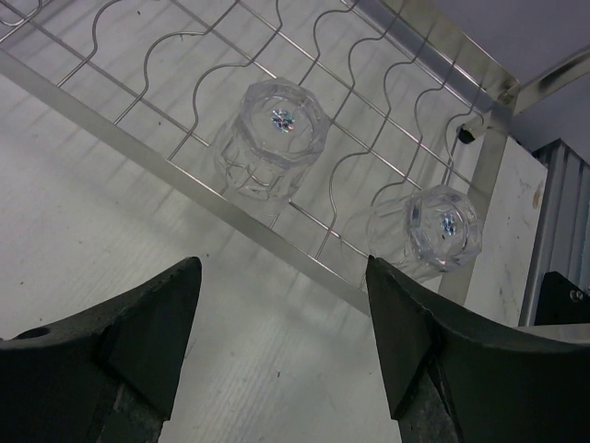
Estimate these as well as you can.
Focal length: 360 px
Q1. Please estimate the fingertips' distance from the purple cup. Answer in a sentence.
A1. I can't find the purple cup in this picture.

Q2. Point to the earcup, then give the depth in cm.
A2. I can't tell, because I don't see any earcup.

Q3. The corner tumbler at [441, 231] sits on which side of the fingers, left or right? Answer in a sentence.
A3. I'd say right.

Q4. Point to the inner tumbler, then give the depth in cm.
A4. [273, 138], 17.6 centimeters

